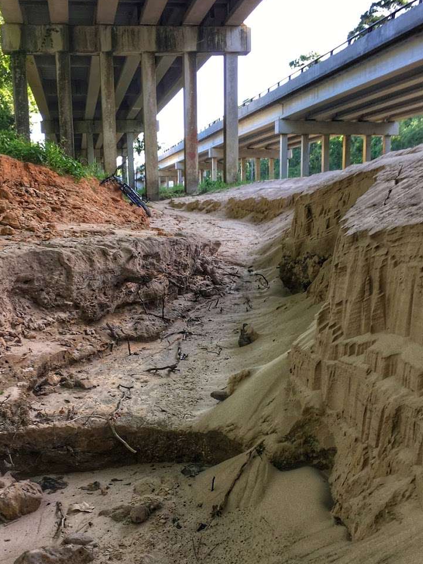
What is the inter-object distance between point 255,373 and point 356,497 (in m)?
2.41

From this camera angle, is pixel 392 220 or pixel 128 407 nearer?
pixel 392 220

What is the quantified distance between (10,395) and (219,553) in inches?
112

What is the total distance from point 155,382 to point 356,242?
299 cm

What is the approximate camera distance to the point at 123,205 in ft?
36.7

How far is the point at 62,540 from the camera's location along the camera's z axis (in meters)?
4.09

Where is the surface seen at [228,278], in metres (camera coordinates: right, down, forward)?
(0.28, -0.05, 9.08)

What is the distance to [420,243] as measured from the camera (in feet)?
11.5

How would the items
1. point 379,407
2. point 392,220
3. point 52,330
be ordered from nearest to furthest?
1. point 379,407
2. point 392,220
3. point 52,330

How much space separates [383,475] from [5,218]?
652 centimetres

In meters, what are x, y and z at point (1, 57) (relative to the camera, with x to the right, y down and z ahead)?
(-7.82, -8.31, 21.13)

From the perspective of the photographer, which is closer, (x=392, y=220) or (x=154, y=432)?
(x=392, y=220)

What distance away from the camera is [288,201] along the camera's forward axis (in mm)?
11105

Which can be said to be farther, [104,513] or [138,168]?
[138,168]

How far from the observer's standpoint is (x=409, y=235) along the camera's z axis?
3632mm

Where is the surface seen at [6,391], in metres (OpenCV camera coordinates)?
(-2.11, 1.12, 5.57)

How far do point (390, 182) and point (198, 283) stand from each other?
4489mm

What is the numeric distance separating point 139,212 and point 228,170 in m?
8.28

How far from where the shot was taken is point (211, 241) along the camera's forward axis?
9933 mm

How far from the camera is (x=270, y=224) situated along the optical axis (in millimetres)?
11236

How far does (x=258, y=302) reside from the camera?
8.10 meters

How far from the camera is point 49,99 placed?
31.7 metres

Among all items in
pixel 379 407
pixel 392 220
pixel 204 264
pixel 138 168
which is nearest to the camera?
pixel 379 407
